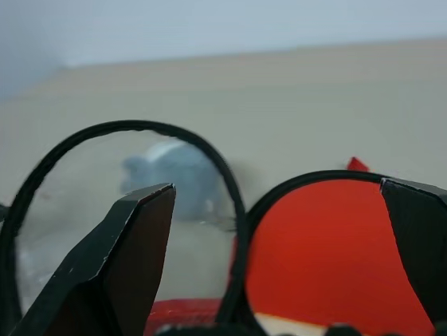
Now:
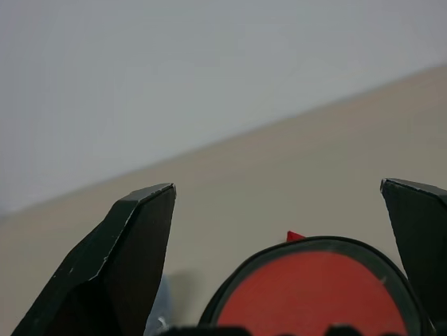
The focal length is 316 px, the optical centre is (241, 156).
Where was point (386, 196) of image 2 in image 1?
on the gripper
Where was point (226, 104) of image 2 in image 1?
[306, 12]
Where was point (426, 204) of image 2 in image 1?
on the gripper
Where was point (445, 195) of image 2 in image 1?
on the gripper
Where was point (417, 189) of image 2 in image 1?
on the gripper
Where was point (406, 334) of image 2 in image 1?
out of view
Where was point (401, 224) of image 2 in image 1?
on the gripper
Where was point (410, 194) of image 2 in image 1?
on the gripper
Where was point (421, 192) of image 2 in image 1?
on the gripper
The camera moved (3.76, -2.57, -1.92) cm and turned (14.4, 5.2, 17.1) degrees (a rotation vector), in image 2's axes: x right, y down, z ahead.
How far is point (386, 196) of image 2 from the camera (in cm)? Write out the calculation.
Same point in image 1: it moves with the camera, so can't triangulate
Estimated depth ≈ 10.0 cm
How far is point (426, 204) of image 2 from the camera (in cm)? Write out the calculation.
Same point in image 1: it moves with the camera, so can't triangulate
Estimated depth ≈ 7.9 cm
